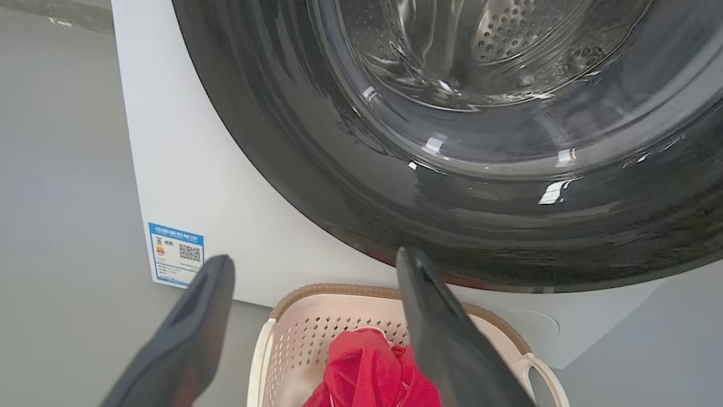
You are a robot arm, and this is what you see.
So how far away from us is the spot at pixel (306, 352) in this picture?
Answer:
around 470 millimeters
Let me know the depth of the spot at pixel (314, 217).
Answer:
around 383 millimeters
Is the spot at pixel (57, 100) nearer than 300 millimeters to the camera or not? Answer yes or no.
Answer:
no
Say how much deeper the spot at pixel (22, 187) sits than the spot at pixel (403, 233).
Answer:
around 178 millimeters
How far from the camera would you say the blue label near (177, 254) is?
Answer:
around 478 millimeters
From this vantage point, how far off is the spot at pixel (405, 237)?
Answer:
around 388 millimeters
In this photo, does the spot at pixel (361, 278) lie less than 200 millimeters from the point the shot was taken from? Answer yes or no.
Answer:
no
